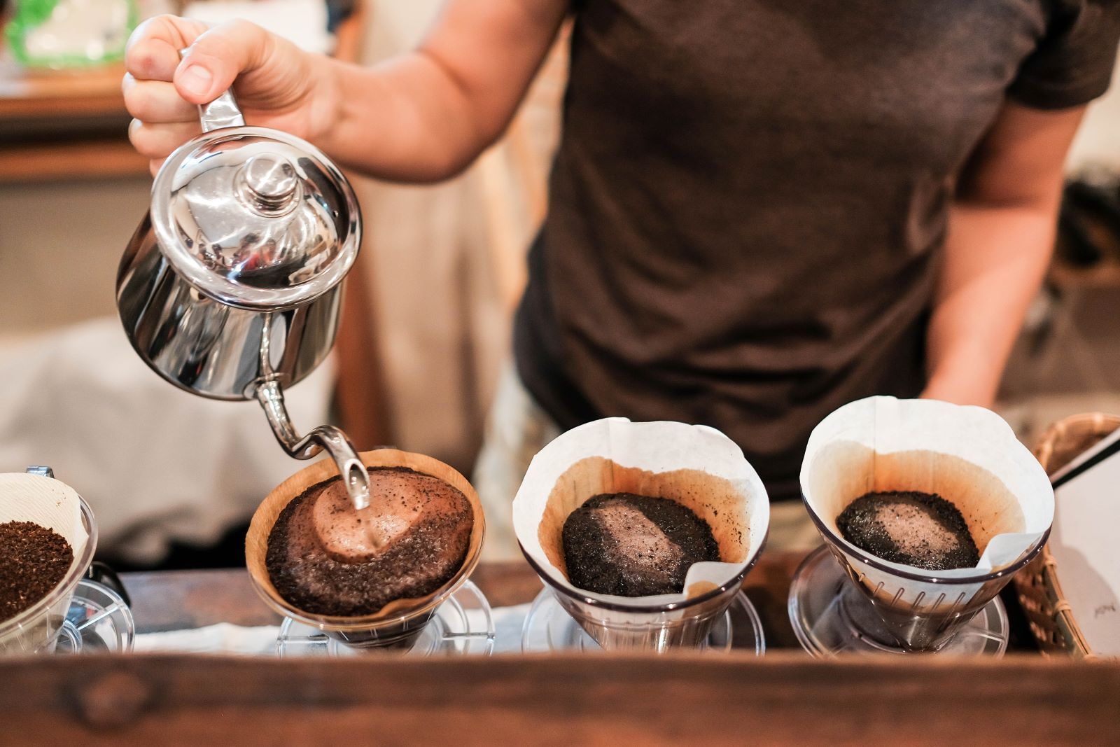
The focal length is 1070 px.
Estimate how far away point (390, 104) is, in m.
0.76
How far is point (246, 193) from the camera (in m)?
0.49
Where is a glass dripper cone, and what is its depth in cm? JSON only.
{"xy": [397, 610], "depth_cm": 46.0}
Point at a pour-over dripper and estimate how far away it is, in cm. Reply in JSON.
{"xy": [927, 467], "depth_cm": 54.2}
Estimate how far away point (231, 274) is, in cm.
49.2
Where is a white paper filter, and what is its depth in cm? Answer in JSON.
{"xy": [641, 465], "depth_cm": 53.8}
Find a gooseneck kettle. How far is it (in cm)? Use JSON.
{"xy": [244, 272], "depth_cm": 49.4}
